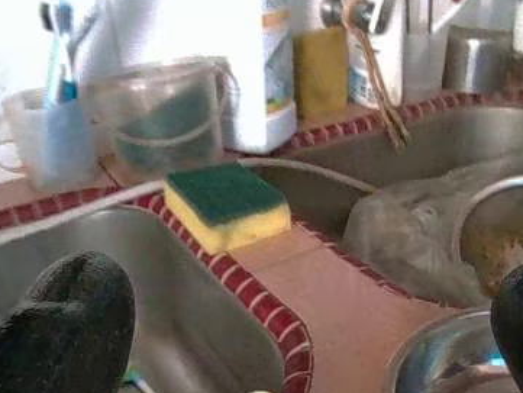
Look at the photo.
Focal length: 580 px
1. Check whether the width of the yellow-green sponge is under 4 cm. (Y/N)
N
2. Distance of the yellow-green sponge from the lens in cm?
42.7 cm
